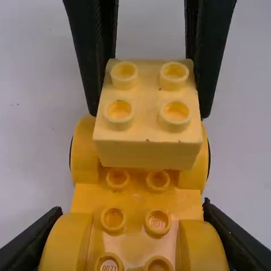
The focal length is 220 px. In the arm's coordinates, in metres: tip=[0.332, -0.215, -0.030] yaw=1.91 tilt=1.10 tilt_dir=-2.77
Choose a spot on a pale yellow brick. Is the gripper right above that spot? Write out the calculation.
Pale yellow brick: pixel (146, 93)
Spot straight below the gripper: (132, 217)
Error right in the picture ≈ 0.007 m
Error up in the picture ≈ 0.027 m
Picture right, in the arm's axes = (cos(yaw), sin(yaw)) = (cos(1.91), sin(1.91)) = (-0.333, 0.943)
Picture up, in the arm's axes = (-sin(yaw), cos(yaw)) = (-0.943, -0.333)
Move = error right × picture right + error up × picture up = 0.007 × (-0.333, 0.943) + 0.027 × (-0.943, -0.333) = (-0.028, -0.002) m
Goal = tip + move = (0.332, -0.215) + (-0.028, -0.002) = (0.304, -0.217) m
Distance to move = √((-0.028)² + (-0.002)²) = 0.028 m
Lined up (within 0.02 m)? 0.028 ≥ 0.02, so no
